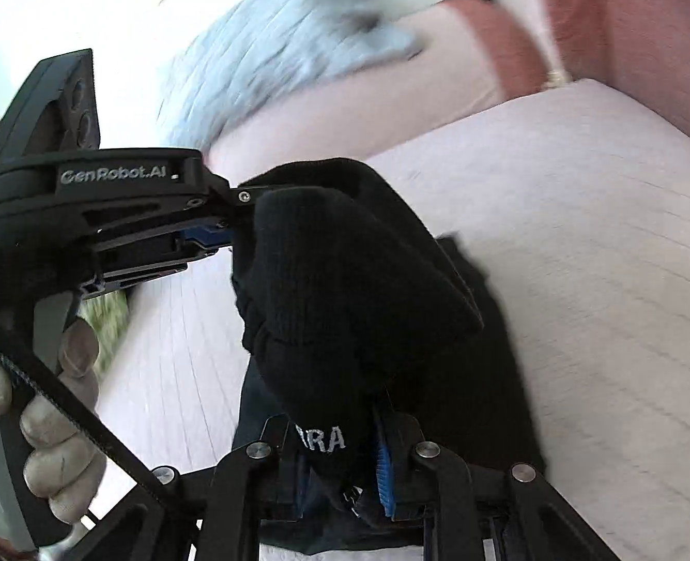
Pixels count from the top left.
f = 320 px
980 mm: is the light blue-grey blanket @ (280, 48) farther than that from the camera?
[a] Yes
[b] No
[b] No
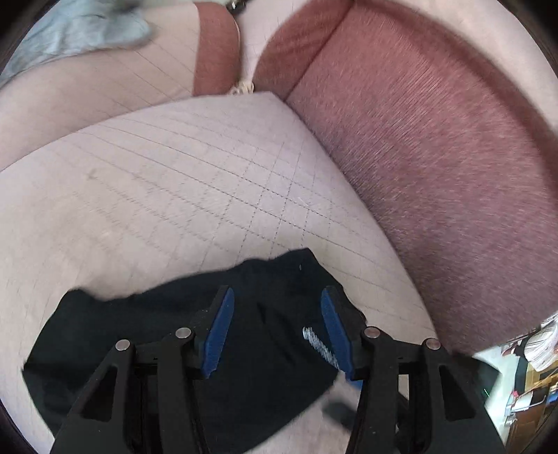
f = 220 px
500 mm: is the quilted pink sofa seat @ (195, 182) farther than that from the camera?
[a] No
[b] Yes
[a] No
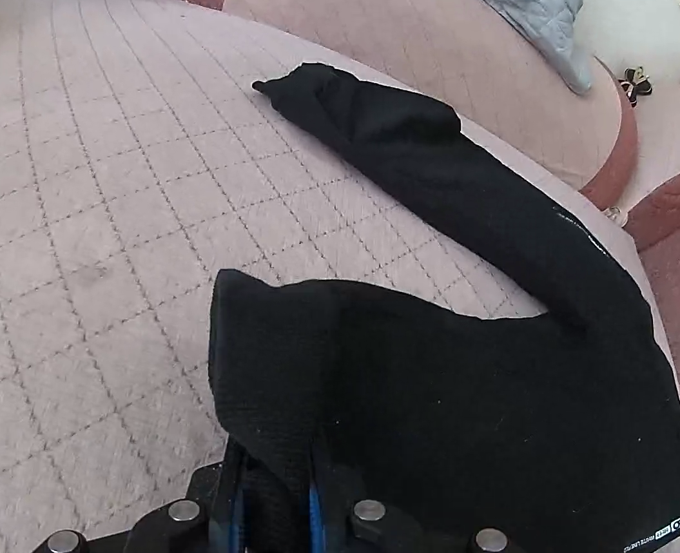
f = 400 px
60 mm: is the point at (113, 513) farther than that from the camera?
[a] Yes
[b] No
[a] Yes
